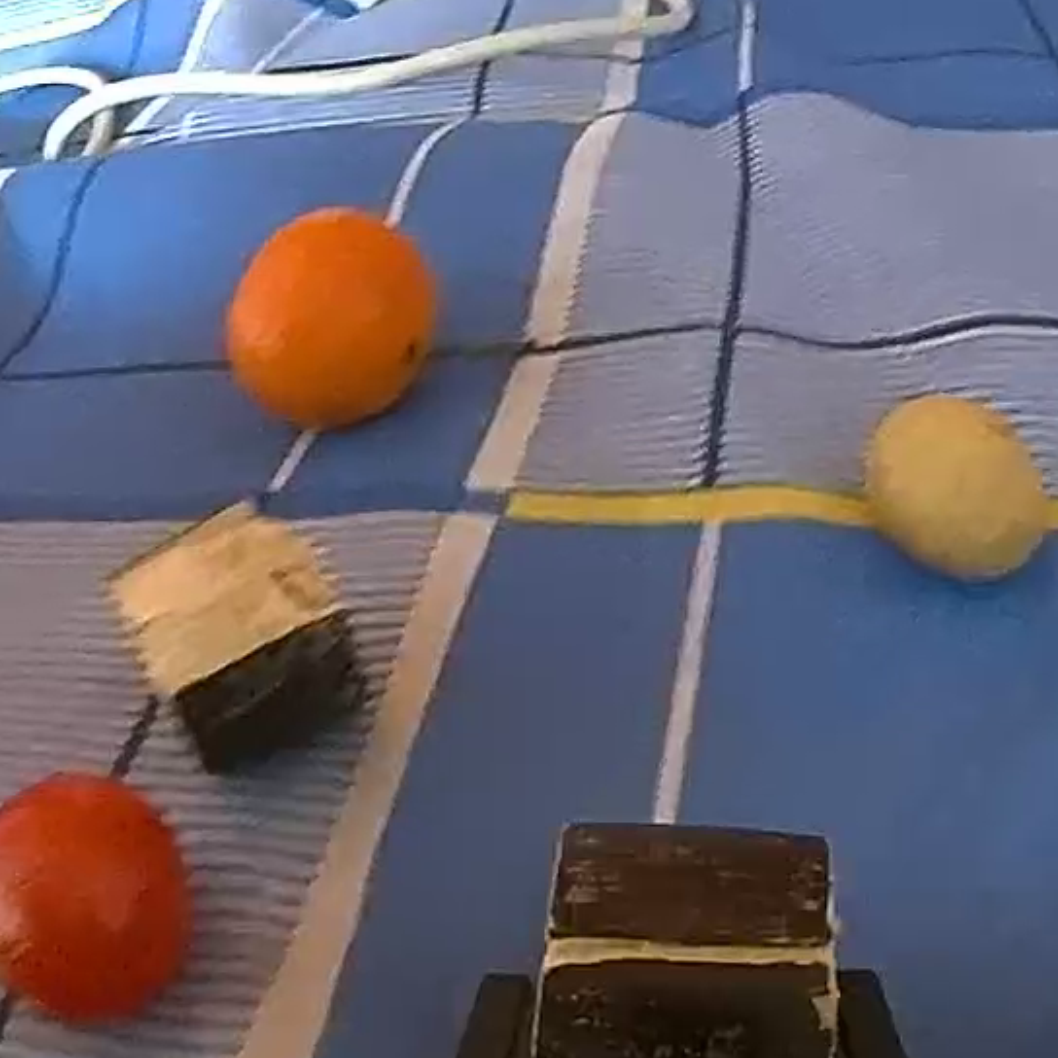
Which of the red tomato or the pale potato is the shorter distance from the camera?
The red tomato.
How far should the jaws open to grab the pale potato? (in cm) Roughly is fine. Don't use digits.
Three centimetres.
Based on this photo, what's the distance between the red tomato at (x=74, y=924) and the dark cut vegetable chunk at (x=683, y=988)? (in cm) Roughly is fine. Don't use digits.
Seven centimetres.
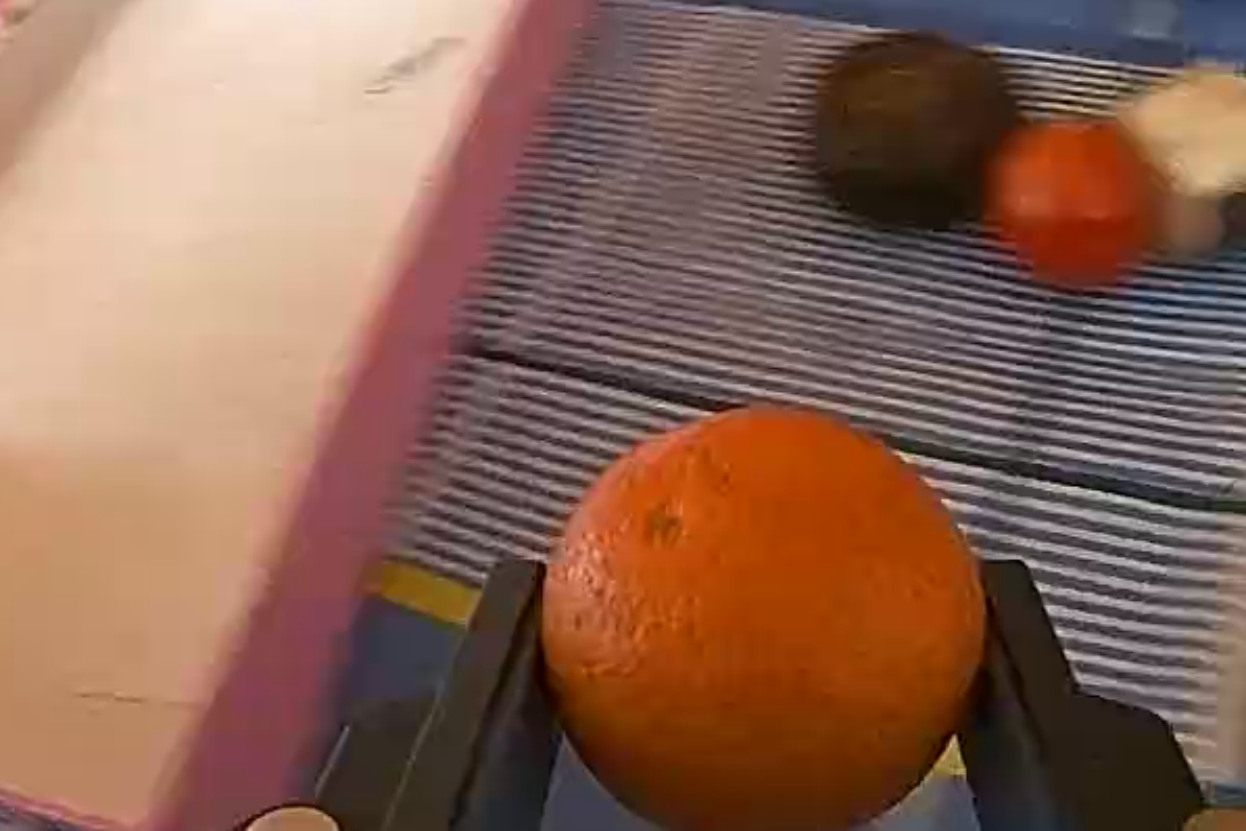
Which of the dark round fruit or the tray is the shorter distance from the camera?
The dark round fruit.
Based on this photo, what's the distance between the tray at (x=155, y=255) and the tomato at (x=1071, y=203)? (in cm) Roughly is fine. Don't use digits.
Nineteen centimetres.
